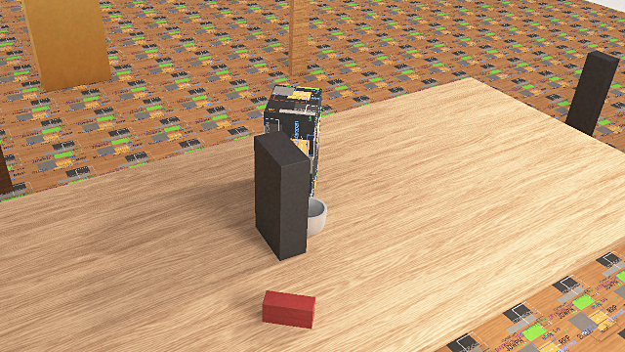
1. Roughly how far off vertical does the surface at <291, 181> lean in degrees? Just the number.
0
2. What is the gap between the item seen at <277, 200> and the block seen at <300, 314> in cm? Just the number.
10.6
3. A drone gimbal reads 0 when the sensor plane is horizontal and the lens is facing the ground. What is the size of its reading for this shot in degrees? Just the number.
56
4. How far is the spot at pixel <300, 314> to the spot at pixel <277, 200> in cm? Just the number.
18.0
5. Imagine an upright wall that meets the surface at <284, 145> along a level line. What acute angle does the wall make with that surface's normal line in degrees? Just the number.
0
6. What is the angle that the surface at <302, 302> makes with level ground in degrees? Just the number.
0
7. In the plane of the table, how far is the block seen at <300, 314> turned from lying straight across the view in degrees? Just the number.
8
